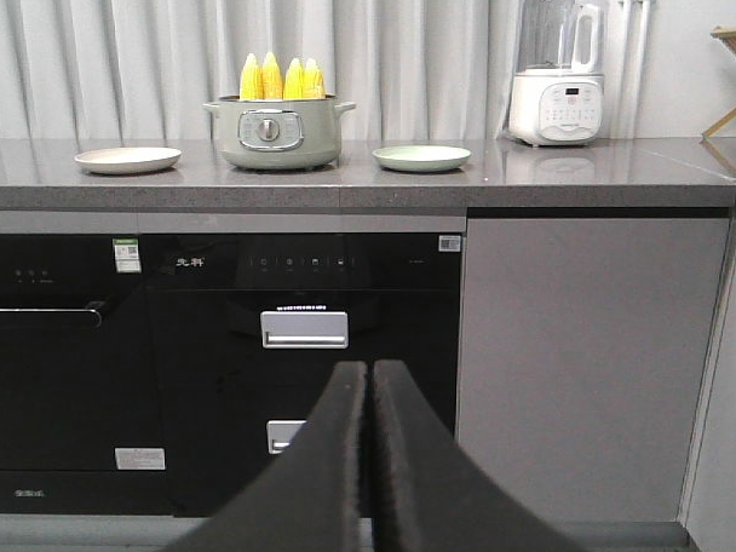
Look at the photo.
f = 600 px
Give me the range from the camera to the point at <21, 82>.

165 cm from the camera.

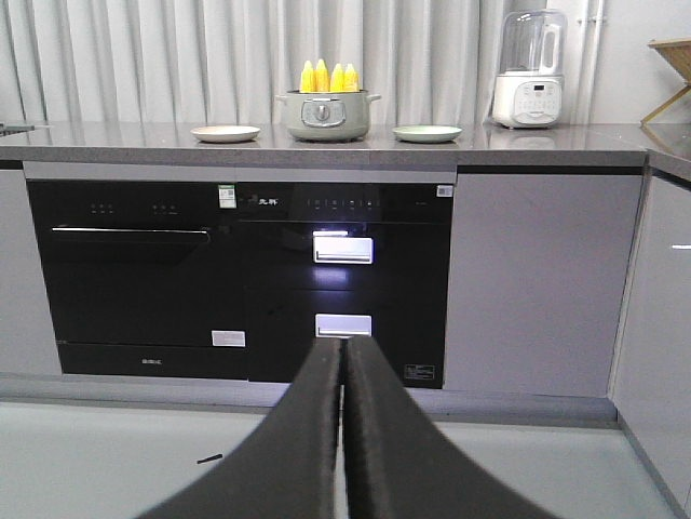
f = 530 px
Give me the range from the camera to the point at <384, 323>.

156 cm from the camera.

